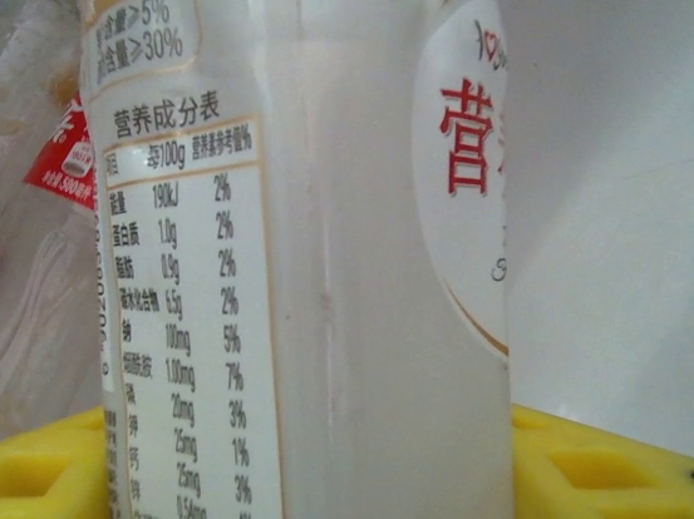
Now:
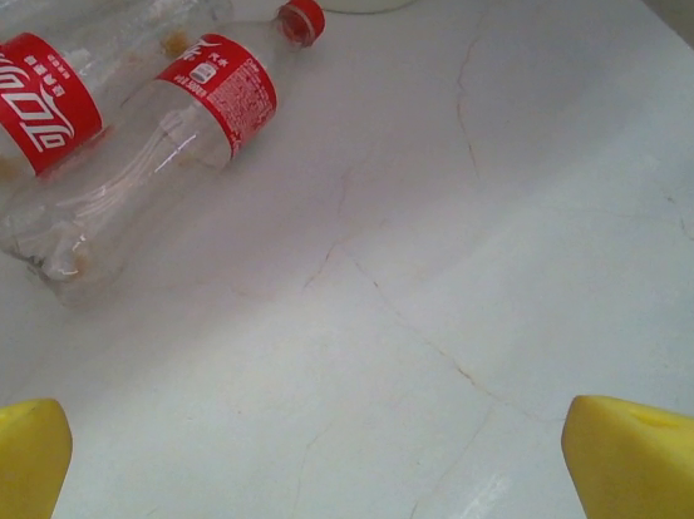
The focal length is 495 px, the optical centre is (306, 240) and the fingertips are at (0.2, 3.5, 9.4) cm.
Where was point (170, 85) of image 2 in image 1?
[40, 192]
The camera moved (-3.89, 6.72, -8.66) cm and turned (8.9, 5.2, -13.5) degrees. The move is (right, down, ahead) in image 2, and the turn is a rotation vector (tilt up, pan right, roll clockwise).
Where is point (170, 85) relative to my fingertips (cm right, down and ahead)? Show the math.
Same point in image 1: (40, 192)
Lens distortion: small
Corrected for the turn = (40, 192) rotated by (-8.9, -5.2, 13.5) degrees = (-6, 199)
Disparity in x = -6 - 170 = -176 px
Pixels from centre = -6 - 306 = -312 px
Depth = (focal length * move right - pixels from centre * move ahead) / disparity = (495 * (-3.89) - (-312) * (-8.66)) / (-176) = (-1925.55 - 2701.92) / (-176) = -4627.47 / (-176) = 26.3 cm
Right of the camera = (x - centre x) * depth / focal length = (170 - 306) * 26.3 / 495 = -7.2 cm
Down from the camera = (y - centre y) * depth / focal length = (85 - 240) * 26.3 / 495 = -8.2 cm
Offset = (right, down, depth) - fingertips = (-7.2, -8.2, 26.3) - (0.2, 3.5, 9.4) = (-7.4, -11.7, 16.9) cm
Would closing now pinch that exact spot? no
